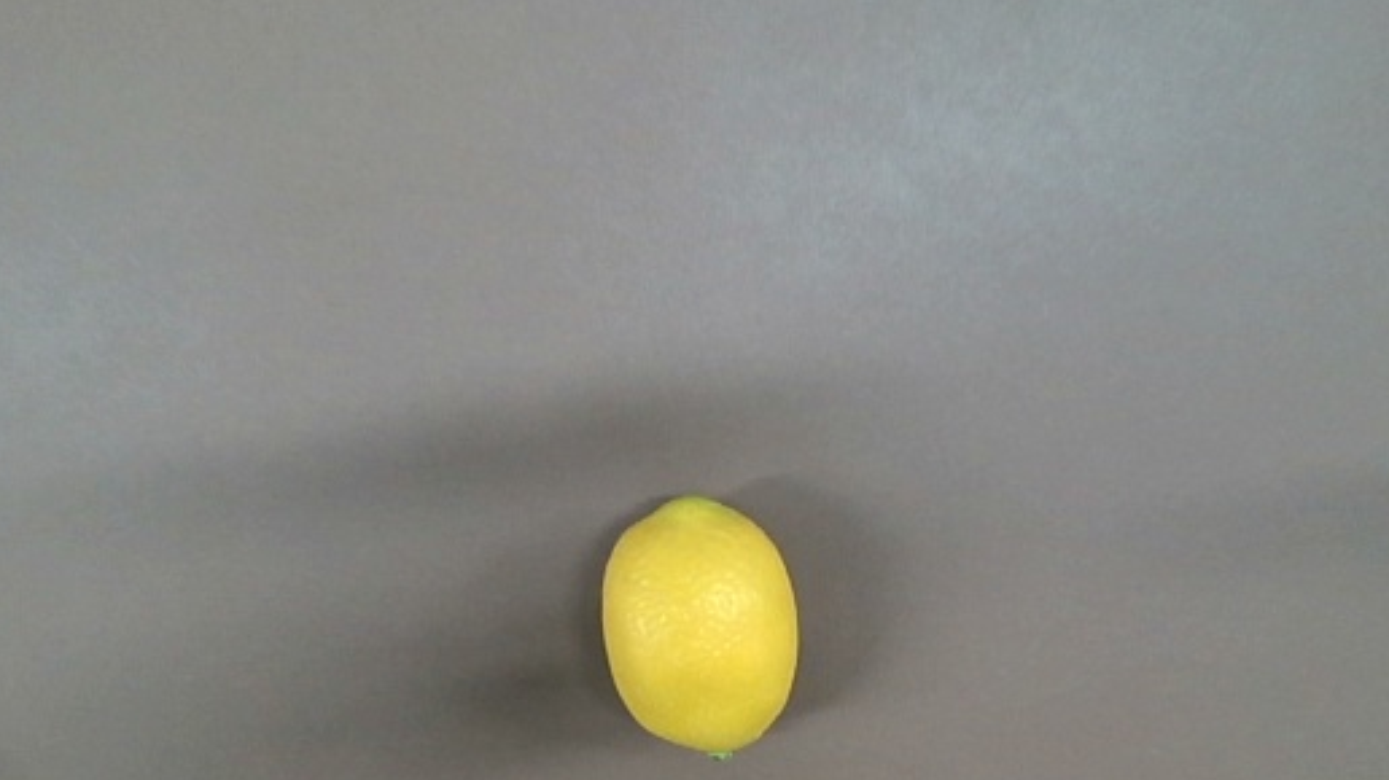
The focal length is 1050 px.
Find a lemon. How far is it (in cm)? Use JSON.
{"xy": [703, 638], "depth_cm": 33.2}
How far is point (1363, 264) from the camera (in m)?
0.339
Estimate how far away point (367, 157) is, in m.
0.350
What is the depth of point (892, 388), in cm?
35.7
